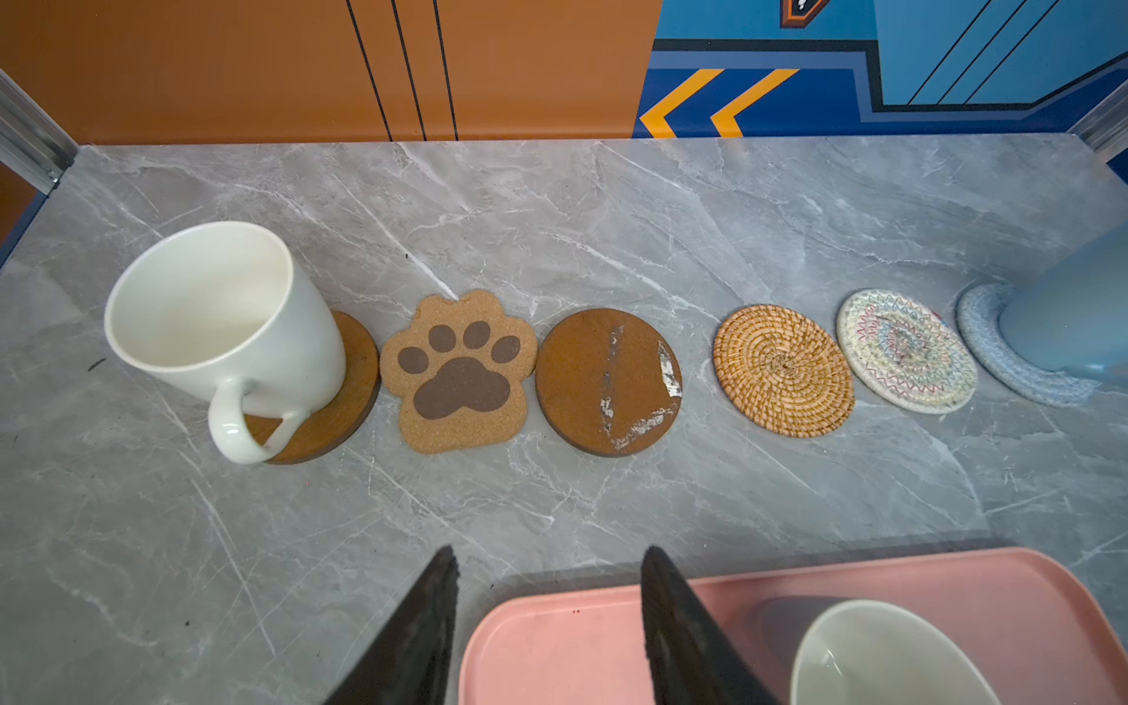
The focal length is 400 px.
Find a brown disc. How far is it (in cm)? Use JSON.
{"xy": [608, 373], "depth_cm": 29.4}
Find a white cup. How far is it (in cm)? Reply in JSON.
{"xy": [828, 650], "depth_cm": 21.9}
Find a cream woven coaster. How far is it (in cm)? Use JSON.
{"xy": [777, 358], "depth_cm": 31.4}
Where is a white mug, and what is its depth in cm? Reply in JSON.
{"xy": [217, 314], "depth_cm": 23.6}
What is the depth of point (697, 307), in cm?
33.9
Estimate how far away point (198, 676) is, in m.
0.215
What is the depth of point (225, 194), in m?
0.371
